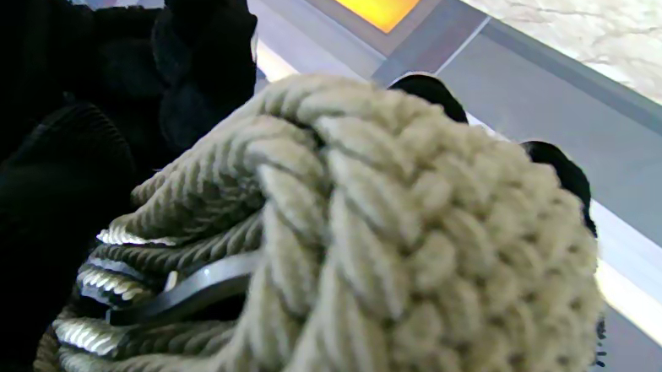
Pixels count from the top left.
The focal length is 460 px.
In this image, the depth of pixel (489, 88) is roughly 16.5 in.
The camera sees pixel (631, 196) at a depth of 13.8 in.
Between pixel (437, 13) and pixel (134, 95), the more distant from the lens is pixel (437, 13).
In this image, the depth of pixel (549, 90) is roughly 15.6 in.
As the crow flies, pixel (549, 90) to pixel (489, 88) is 1.9 in.
